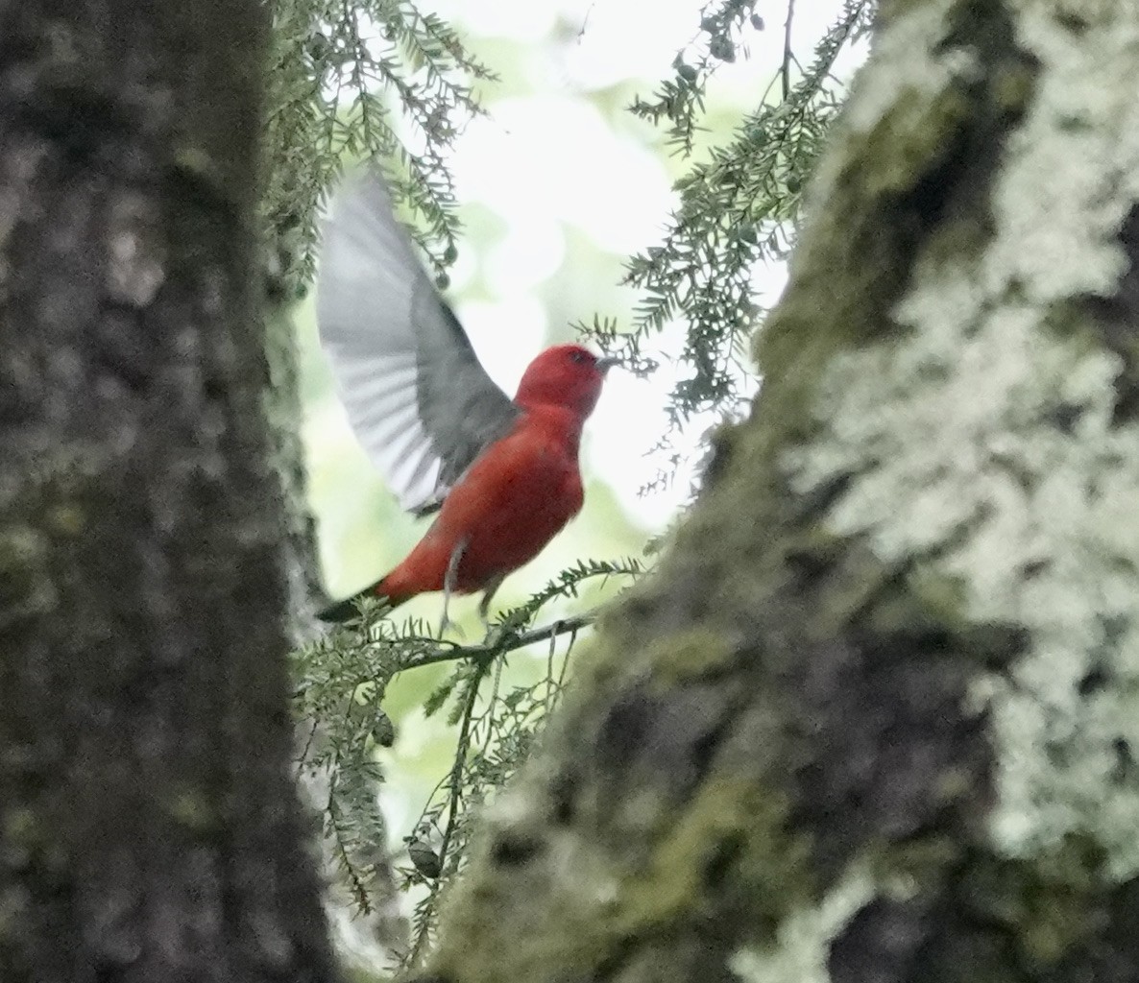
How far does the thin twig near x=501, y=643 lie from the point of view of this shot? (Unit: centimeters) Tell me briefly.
The thin twig near x=501, y=643 is at a depth of 61.8 cm.
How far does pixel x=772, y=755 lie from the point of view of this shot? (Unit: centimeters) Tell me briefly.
Pixel x=772, y=755 is at a depth of 41.9 cm.
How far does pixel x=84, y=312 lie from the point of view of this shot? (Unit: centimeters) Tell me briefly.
Pixel x=84, y=312 is at a depth of 43.5 cm.
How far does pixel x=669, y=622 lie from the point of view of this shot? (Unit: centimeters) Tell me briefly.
Pixel x=669, y=622 is at a depth of 44.0 cm.
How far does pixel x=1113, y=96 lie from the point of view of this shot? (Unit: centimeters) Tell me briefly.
Pixel x=1113, y=96 is at a depth of 44.4 cm.
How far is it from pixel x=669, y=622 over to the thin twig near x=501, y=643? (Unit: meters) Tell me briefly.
Measured in 3D, the distance from pixel x=669, y=622 to the thin twig near x=501, y=643 is 0.182 m.
